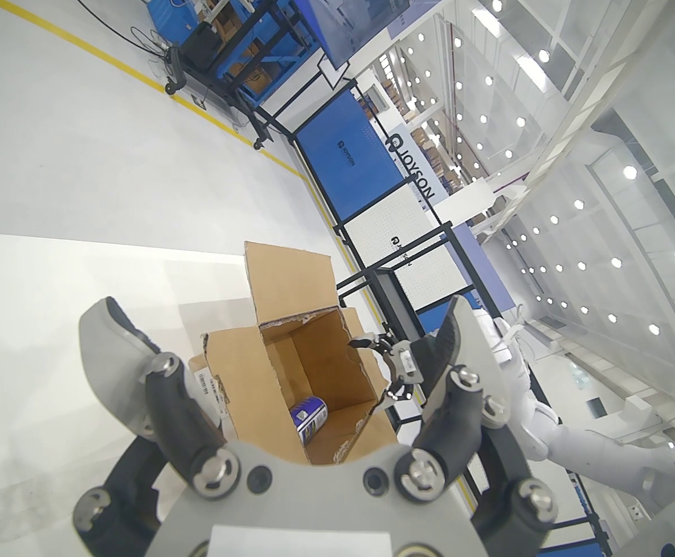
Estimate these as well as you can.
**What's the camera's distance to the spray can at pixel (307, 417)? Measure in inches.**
20.0

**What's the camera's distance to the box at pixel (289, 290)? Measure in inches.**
18.1

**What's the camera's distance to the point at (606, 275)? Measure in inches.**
180.4

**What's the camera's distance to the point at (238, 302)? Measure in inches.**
23.5

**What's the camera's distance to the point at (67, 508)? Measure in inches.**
8.4

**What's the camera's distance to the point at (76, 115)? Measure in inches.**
45.0

